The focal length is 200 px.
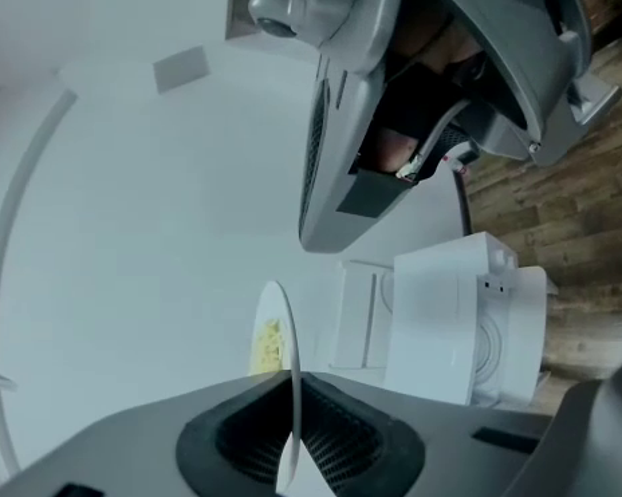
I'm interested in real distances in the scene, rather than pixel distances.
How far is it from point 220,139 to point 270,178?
0.762ft

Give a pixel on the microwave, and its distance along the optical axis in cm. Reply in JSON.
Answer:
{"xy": [460, 323], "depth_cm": 40.7}

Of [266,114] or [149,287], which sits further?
[266,114]

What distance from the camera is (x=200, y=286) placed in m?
0.514

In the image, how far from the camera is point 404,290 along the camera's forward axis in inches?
24.42

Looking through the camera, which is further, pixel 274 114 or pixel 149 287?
pixel 274 114

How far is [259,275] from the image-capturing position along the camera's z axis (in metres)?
0.575

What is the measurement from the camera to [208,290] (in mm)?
519

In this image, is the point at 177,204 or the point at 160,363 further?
the point at 177,204

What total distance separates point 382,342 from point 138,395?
792mm

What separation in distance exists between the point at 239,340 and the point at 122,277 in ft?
1.295

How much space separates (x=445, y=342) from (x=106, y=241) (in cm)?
99.2

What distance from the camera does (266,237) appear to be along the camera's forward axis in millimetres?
608

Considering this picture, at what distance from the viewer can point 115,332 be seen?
39.7 cm

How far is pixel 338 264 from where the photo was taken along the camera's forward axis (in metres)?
0.665

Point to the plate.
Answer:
[287, 334]

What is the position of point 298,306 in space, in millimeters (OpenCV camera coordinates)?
(-37, 174, 592)

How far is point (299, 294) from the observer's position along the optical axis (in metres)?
0.601

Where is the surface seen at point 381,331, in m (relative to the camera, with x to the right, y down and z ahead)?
(0.240, 0.273, 0.629)
